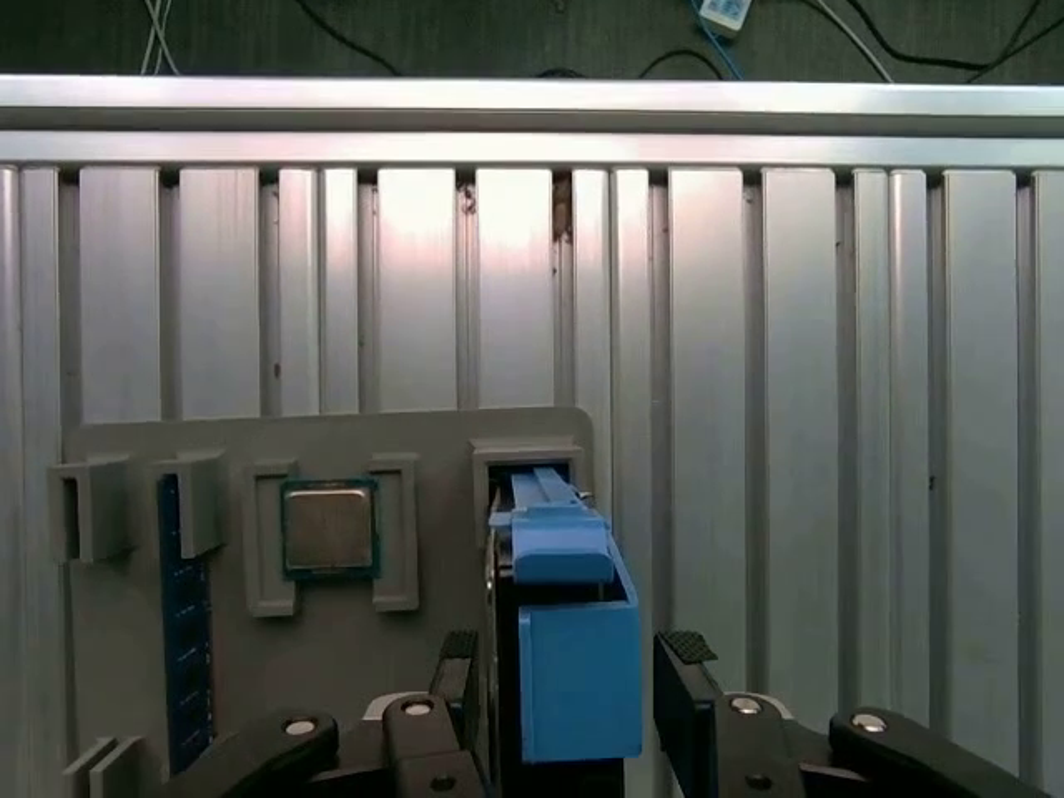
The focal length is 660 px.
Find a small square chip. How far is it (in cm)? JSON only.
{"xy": [326, 527], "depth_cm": 24.8}
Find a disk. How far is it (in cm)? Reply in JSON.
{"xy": [566, 642], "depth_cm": 11.1}
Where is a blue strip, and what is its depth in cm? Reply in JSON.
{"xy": [185, 632], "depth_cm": 24.2}
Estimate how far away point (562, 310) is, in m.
0.276
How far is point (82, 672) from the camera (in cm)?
25.8
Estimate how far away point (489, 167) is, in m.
0.273
